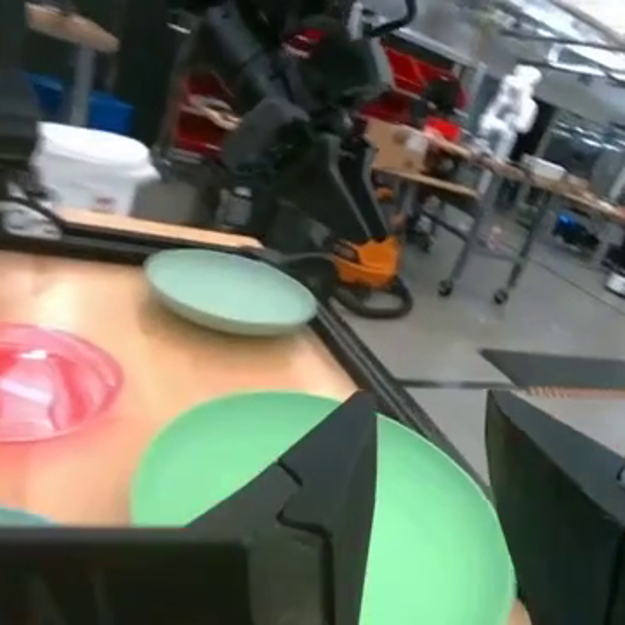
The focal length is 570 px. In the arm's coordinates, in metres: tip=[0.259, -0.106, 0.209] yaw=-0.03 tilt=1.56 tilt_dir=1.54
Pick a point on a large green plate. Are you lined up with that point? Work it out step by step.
Large green plate: pixel (243, 448)
Spot straight below the gripper: below the image
Offset right in the image ≈ -0.045 m
Offset up in the image ≈ 0.269 m
Image right, in the arm's axes = (cos(yaw), sin(yaw)) = (cos(-0.03), sin(-0.03)) = (1.000, -0.030)
Image up, in the arm's axes = (-sin(yaw), cos(yaw)) = (0.030, 1.000)
Move = offset right × image right + offset up × image up = -0.045 × (1.000, -0.030) + 0.269 × (0.030, 1.000) = (-0.037, 0.270) m
Target = tip + move = (0.259, -0.106) + (-0.037, 0.270) = (0.222, 0.164) m
Distance to move = √((-0.037)² + 0.270²) = 0.273 m
Lined up (within 0.02 m)? 0.273 ≥ 0.02, so no
